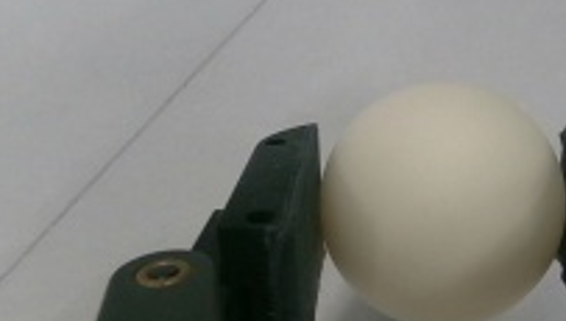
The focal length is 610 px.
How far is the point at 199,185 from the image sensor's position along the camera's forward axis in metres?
0.15

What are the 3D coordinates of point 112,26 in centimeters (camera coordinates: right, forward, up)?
(-4.3, 17.4, 3.4)

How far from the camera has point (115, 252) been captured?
5.69 inches

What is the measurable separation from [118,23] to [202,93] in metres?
0.03

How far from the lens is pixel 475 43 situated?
0.540 feet

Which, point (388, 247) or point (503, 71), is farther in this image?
point (503, 71)

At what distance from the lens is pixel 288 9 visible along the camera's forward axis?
17.3 centimetres

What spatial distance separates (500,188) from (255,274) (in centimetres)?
3.9

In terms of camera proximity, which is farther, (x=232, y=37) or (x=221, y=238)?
(x=232, y=37)

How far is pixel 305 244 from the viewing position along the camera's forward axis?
3.64 inches

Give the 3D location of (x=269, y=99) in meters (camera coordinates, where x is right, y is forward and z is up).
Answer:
(-0.003, 0.161, 0.015)

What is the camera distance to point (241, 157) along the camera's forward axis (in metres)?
0.15

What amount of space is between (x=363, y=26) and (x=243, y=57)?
3.3cm

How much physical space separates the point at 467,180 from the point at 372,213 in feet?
0.06

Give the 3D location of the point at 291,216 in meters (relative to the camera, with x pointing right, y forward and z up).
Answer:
(0.001, 0.086, -0.008)

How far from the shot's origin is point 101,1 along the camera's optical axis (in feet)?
0.58

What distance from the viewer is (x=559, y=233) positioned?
100 millimetres

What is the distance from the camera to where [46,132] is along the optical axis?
0.16 m

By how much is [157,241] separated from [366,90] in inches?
2.52

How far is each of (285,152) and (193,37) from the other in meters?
0.07

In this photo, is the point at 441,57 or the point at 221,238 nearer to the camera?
the point at 221,238
